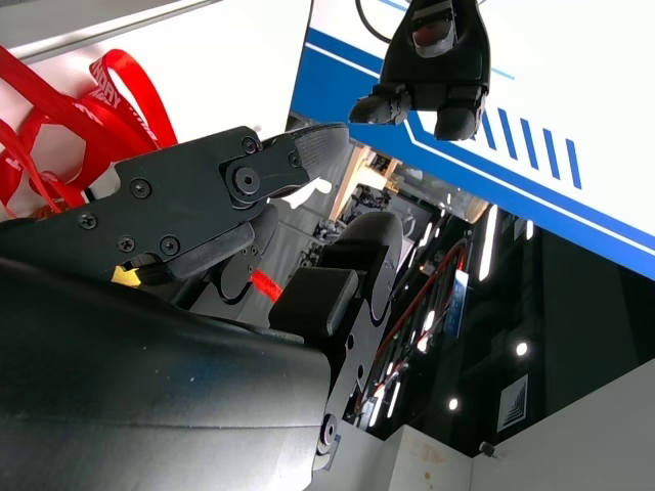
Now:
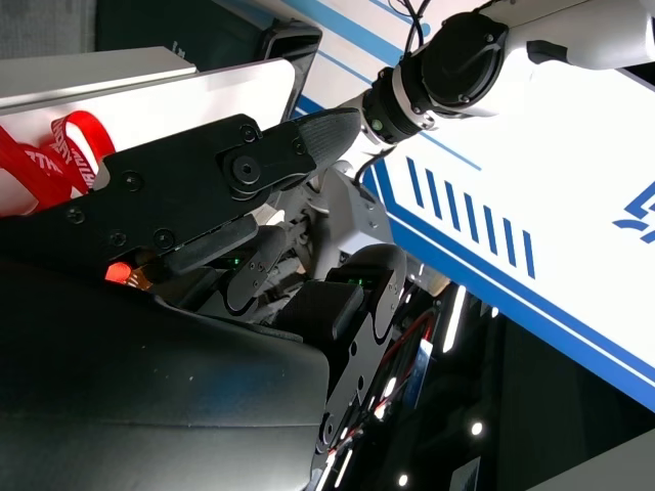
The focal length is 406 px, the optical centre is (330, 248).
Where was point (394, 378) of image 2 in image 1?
[433, 312]
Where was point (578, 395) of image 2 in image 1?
[624, 304]
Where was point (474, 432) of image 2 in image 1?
[519, 352]
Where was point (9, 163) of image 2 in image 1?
[57, 113]
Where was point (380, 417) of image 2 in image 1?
[423, 350]
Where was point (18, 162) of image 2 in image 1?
[66, 112]
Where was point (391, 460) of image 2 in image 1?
[439, 387]
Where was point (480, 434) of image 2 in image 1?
[525, 353]
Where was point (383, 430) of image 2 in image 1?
[427, 360]
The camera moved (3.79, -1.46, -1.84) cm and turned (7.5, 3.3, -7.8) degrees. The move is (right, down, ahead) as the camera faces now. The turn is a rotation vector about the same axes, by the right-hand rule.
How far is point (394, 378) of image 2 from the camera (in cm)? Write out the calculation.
Match in image 1: (433, 312)
Lens distortion: small
Corrected for the turn = (433, 312) rotated by (-7.5, -3.3, 7.8) degrees = (398, 379)
Shift in x = 398 − 394 = 4 px, too small to triangulate
Estimated depth ≈ 437.5 cm
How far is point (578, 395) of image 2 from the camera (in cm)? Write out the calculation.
Match in image 1: (624, 304)
Lens distortion: small
Corrected for the turn = (624, 304) rotated by (-7.5, -3.3, 7.8) degrees = (585, 394)
Shift in x = 585 − 578 = 7 px, too small to triangulate
Estimated depth ≈ 277.2 cm
